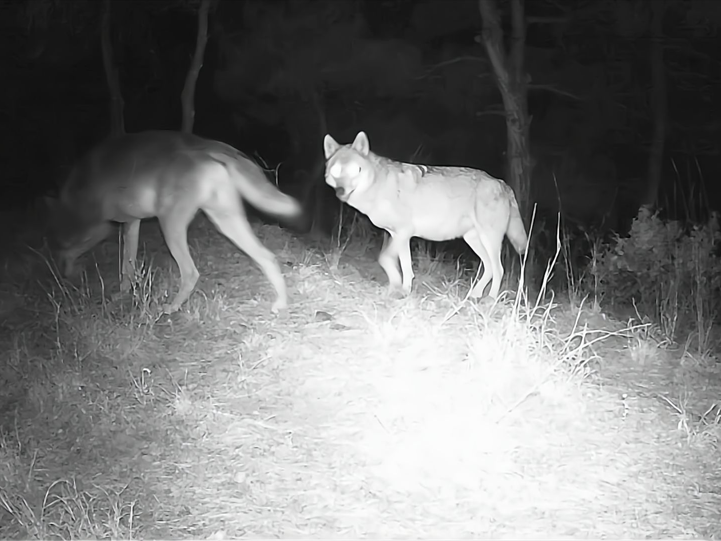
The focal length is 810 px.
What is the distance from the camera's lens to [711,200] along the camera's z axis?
3514mm

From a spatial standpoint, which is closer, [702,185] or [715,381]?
[715,381]

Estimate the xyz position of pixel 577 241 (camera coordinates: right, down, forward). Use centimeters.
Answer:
(90, -12, 338)

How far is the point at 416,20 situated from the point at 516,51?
1.44 ft

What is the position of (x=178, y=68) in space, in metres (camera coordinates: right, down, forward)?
(-0.77, -0.86, 3.42)

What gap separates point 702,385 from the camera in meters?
2.22

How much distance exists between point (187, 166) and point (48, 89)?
115cm

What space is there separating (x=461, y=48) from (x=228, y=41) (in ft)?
3.26

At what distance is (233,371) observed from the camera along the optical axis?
7.09ft

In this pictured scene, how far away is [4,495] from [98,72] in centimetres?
214

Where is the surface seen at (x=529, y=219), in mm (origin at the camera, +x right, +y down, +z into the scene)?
(680, -206, 3250)

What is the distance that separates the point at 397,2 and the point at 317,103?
0.55 metres

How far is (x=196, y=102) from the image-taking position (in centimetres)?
339

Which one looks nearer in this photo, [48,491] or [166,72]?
[48,491]

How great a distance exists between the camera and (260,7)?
11.3ft

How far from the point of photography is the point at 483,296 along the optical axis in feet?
9.00

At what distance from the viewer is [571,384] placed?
210 centimetres

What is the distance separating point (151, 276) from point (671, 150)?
96.3 inches

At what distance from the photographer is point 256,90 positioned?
11.5ft

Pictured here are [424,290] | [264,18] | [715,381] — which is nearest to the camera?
[715,381]

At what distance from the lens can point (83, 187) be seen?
270 cm

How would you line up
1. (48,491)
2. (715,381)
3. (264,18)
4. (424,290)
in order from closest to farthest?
1. (48,491)
2. (715,381)
3. (424,290)
4. (264,18)

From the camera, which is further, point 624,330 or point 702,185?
point 702,185
